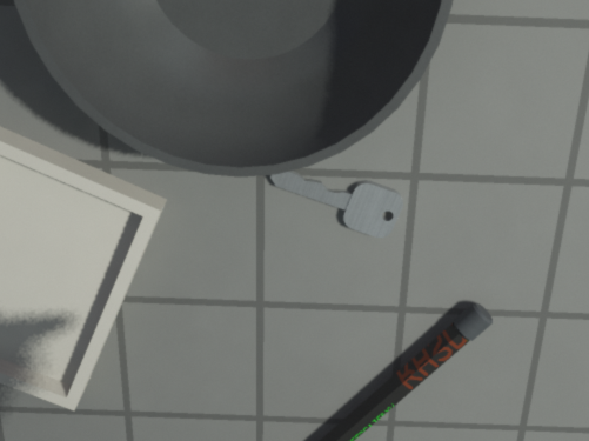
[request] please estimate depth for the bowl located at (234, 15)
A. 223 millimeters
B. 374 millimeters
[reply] A. 223 millimeters
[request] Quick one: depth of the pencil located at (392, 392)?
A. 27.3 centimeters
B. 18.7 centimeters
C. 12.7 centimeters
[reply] A. 27.3 centimeters
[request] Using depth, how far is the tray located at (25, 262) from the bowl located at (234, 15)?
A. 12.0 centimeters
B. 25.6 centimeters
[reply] A. 12.0 centimeters
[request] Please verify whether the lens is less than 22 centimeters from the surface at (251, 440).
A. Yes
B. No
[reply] B. No
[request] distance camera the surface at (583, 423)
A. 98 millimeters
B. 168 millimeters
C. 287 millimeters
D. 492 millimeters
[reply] C. 287 millimeters
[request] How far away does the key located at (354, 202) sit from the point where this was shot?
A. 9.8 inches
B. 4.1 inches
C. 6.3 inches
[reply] A. 9.8 inches
